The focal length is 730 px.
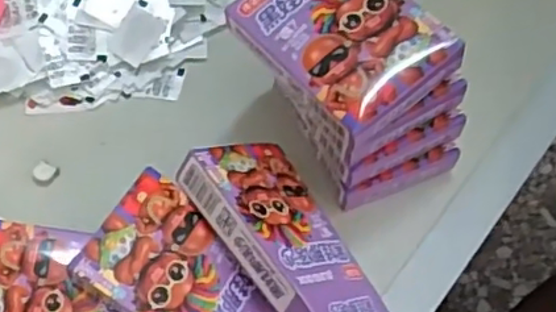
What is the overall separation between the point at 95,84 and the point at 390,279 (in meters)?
0.200

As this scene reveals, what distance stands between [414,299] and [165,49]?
0.199 metres

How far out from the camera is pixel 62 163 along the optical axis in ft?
1.327

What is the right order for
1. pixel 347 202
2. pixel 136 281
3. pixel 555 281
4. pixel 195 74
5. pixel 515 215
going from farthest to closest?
pixel 515 215, pixel 555 281, pixel 195 74, pixel 347 202, pixel 136 281

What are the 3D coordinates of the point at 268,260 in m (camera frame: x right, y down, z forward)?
(-0.005, 0.046, 0.324)

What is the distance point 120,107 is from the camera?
1.394 ft

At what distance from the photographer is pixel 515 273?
108.5 cm

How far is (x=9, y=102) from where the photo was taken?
0.418m

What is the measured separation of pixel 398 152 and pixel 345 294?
0.080 meters

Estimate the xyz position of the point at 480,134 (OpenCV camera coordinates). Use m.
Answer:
(0.114, -0.011, 0.435)

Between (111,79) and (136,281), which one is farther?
(111,79)

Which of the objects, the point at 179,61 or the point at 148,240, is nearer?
the point at 148,240

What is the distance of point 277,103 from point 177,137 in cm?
6.2

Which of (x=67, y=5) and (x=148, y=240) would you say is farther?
(x=67, y=5)

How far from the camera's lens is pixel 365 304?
0.344 m

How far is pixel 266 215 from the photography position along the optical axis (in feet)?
1.123

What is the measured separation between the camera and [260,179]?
36.0 cm

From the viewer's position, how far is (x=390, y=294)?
38.4 cm

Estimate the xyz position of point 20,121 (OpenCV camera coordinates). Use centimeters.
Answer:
(-15.0, -2.0, 41.4)

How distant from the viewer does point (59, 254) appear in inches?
13.87

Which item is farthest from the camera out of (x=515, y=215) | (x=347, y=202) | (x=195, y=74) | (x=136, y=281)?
(x=515, y=215)

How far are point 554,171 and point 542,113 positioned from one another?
0.759 metres

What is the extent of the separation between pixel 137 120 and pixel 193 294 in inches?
5.09
